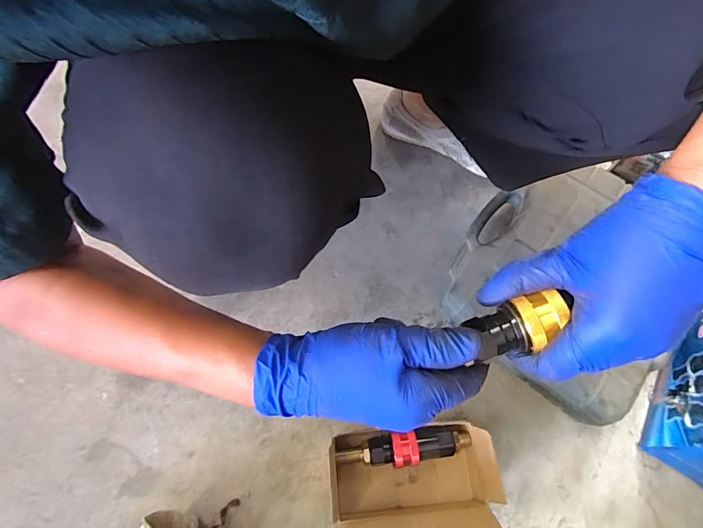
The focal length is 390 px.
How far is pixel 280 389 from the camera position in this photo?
23.6cm

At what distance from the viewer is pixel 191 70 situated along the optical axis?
0.488ft

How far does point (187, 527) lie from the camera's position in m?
0.401

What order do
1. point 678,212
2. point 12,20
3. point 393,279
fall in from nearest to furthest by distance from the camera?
point 12,20, point 678,212, point 393,279

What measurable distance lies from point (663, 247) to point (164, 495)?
51.2 cm

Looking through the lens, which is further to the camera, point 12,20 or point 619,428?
point 619,428

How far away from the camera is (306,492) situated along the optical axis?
43.8 centimetres

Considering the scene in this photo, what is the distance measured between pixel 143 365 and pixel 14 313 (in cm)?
8.9

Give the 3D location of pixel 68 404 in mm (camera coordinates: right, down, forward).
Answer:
(-339, 168, 470)

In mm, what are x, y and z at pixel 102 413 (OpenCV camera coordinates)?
(-297, 179, 469)

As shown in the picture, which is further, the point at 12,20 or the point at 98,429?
the point at 98,429

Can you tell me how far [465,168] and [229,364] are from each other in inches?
20.17

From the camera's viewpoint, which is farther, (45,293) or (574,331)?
(45,293)

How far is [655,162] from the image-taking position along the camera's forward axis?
58.6 cm

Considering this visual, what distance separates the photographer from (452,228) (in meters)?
0.592

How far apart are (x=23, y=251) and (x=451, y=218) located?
50.9 centimetres

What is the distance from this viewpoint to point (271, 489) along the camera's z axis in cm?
43.9

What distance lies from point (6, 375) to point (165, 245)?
1.583ft

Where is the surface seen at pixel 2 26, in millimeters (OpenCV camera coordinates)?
(-113, -77, 127)

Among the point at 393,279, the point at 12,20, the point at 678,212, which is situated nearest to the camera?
the point at 12,20

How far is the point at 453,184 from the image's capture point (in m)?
0.627

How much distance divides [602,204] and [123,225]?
0.571 metres

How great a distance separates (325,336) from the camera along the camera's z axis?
0.807ft
